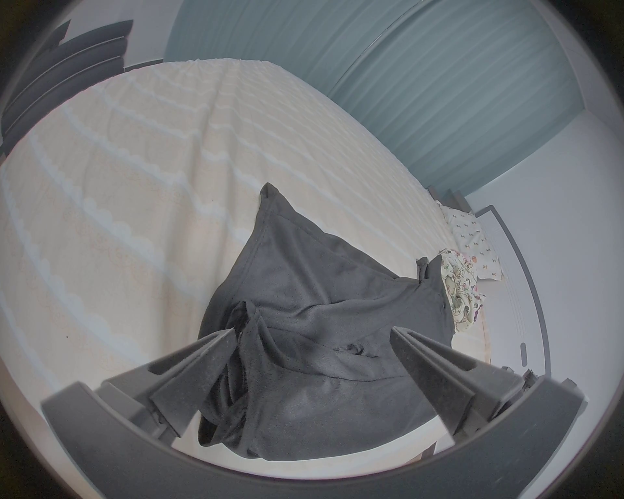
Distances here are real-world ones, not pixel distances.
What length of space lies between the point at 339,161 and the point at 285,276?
1.153 ft

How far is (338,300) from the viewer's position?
198mm

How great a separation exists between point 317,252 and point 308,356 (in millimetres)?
118

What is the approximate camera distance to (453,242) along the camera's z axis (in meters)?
0.918

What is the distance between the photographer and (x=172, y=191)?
13.8 cm

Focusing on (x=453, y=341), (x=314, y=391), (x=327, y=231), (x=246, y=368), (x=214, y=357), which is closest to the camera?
(x=214, y=357)

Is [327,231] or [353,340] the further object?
[327,231]

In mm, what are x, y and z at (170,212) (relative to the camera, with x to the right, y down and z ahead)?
(-133, -35, 131)

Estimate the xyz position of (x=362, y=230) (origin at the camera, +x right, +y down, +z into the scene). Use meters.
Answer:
(0.097, -0.036, 0.309)

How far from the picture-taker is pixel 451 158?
113.5 centimetres

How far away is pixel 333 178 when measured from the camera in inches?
13.19

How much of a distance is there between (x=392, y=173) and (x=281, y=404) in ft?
2.757

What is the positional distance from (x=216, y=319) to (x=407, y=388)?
0.934 feet

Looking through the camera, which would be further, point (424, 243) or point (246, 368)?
point (424, 243)

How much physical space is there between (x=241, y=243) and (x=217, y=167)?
0.109 metres

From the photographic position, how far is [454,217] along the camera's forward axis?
3.609 feet

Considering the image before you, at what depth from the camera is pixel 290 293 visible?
6.53 inches

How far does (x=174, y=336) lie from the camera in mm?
99

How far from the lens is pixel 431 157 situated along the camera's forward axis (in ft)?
3.923

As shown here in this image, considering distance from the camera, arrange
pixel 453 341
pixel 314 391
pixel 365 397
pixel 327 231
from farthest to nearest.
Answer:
pixel 453 341, pixel 327 231, pixel 365 397, pixel 314 391

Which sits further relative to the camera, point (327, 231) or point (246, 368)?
point (327, 231)

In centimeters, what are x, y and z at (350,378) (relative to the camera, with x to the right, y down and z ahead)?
(4.4, 14.2, 15.7)

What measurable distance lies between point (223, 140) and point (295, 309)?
0.250 m
